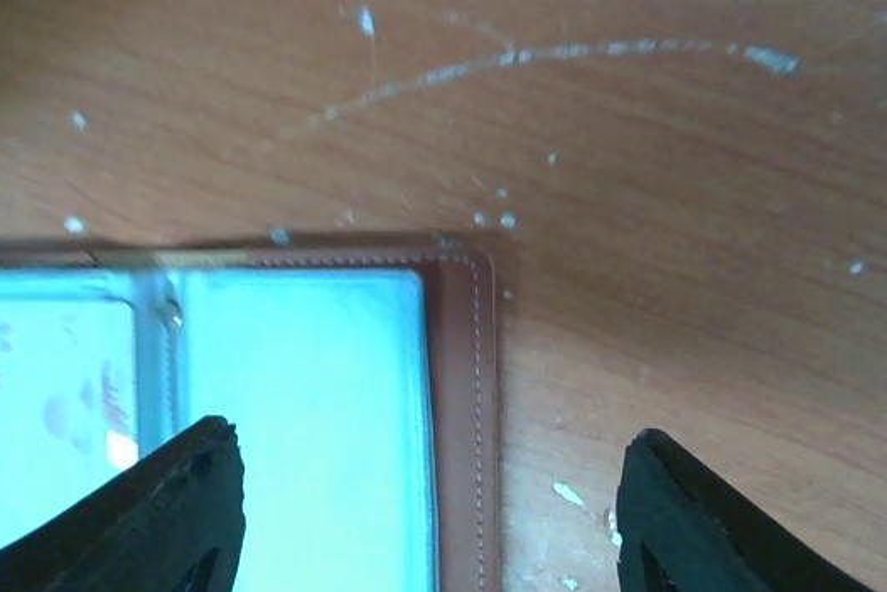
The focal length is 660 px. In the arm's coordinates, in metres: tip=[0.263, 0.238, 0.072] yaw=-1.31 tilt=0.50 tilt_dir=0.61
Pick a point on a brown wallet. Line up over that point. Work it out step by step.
Brown wallet: pixel (456, 275)
Where the gripper would land: (486, 362)
Offset right in the picture ~ -0.007 m
Offset up in the picture ~ 0.020 m
Picture right, in the arm's axes = (cos(yaw), sin(yaw)) = (cos(-1.31), sin(-1.31)) = (0.258, -0.966)
Picture up, in the arm's axes = (-sin(yaw), cos(yaw)) = (0.966, 0.258)
Move = offset right * picture right + offset up * picture up = -0.007 * (0.258, -0.966) + 0.020 * (0.966, 0.258) = (0.018, 0.012) m
Target = tip + move = (0.263, 0.238) + (0.018, 0.012) = (0.281, 0.250) m
Length of the move = sqrt(0.018**2 + 0.012**2) = 0.022 m
Already lined up (within 0.02 m)? 0.022 >= 0.02, so no
